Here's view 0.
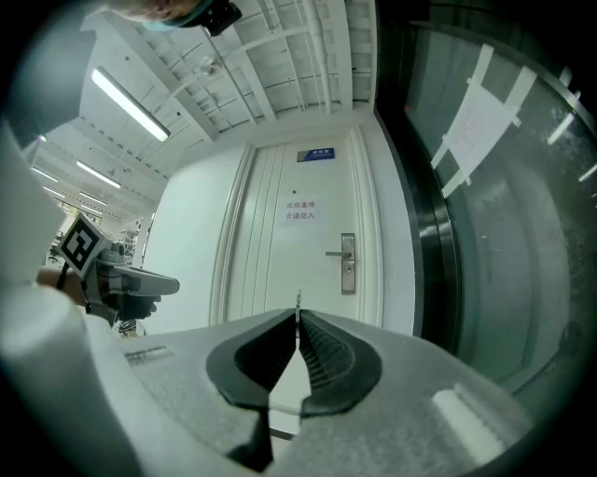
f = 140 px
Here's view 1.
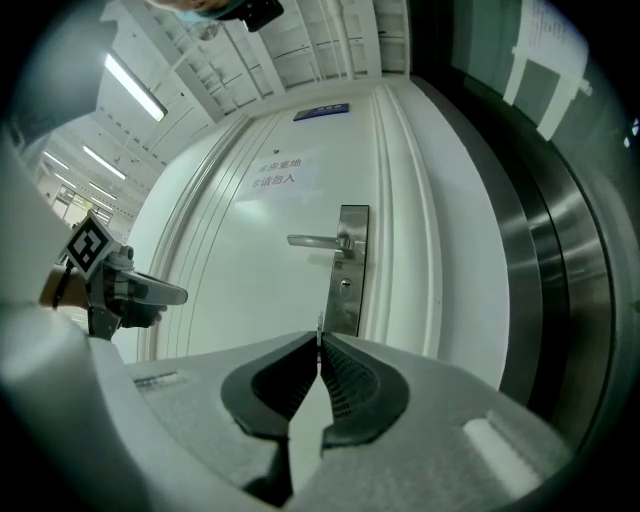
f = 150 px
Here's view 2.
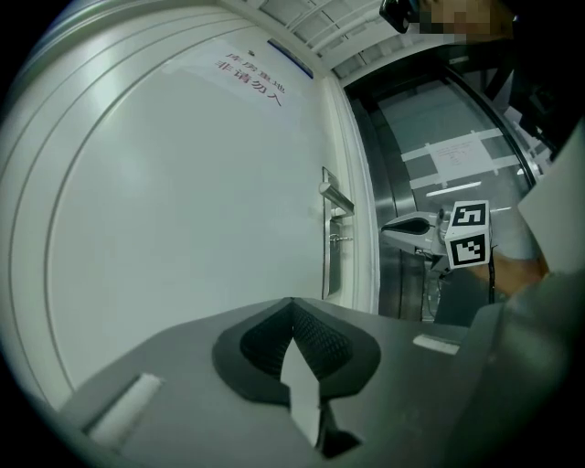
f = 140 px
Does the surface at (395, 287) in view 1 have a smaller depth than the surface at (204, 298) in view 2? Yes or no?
No

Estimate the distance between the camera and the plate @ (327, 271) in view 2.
30.3 cm

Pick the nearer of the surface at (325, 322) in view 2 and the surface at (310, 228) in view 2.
The surface at (325, 322) in view 2

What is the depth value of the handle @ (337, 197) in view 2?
25.4 cm

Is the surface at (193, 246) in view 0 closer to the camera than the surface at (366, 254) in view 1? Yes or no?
No

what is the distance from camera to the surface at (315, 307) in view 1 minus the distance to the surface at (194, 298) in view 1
-10.2 cm

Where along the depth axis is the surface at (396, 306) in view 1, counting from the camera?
23.7 cm

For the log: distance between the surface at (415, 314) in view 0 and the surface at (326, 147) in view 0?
127.1 cm

